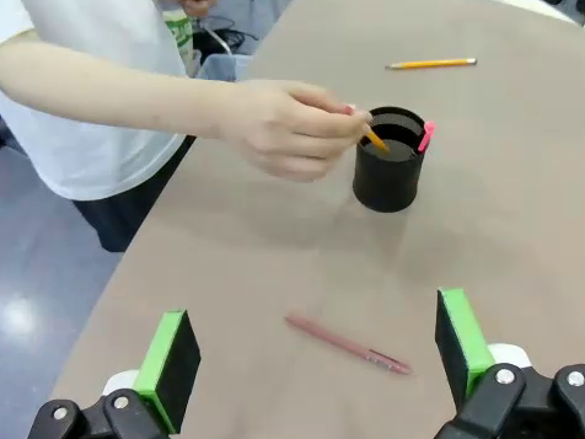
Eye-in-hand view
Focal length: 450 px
Which sits in front relative to the camera, the reddish-brown pen at (349, 344) or the yellow pencil at (430, 64)? It looks like the reddish-brown pen is nearer.
Work out how long the black pen holder at (390, 164) is. No need to be exact. Looks like 13 cm.
Measured side to side, is the black pen holder at (390, 164) larger than 3 cm? yes
